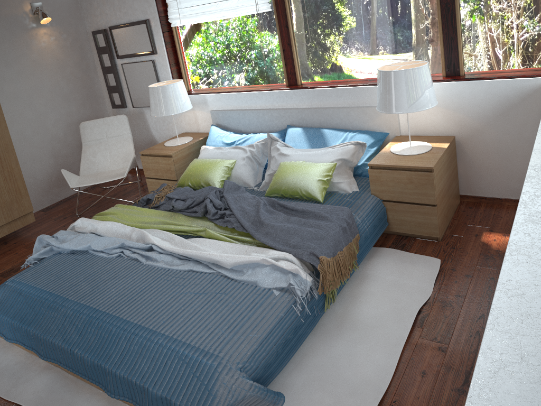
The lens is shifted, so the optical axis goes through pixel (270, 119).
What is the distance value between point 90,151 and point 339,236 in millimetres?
3249

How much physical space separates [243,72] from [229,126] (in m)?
0.53

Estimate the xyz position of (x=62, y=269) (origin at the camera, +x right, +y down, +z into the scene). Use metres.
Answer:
(-1.27, 0.92, 2.81)

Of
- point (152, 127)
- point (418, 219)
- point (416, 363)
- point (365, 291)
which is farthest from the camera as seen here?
point (152, 127)

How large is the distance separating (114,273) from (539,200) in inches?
87.1

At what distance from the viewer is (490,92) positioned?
3.12 meters

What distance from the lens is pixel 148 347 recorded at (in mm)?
2026

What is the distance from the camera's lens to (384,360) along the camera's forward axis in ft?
6.78

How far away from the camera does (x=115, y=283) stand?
8.35 feet

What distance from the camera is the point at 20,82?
4.65 m

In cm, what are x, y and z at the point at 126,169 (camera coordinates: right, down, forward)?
(-147, 51, 469)

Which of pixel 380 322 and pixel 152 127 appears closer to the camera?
pixel 380 322

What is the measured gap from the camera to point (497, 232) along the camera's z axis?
294cm

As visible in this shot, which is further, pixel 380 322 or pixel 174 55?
pixel 174 55

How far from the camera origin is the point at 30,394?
7.32 ft

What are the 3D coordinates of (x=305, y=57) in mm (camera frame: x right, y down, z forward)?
(299, -535, 3980)

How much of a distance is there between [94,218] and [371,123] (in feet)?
7.16

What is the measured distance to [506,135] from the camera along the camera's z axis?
314 centimetres

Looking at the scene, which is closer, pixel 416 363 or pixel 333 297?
pixel 416 363

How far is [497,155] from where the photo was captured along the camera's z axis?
321 cm

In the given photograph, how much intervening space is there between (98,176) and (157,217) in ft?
5.88

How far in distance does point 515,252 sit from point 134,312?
1.77 meters

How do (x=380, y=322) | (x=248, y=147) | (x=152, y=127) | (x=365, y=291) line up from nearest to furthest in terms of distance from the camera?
(x=380, y=322)
(x=365, y=291)
(x=248, y=147)
(x=152, y=127)
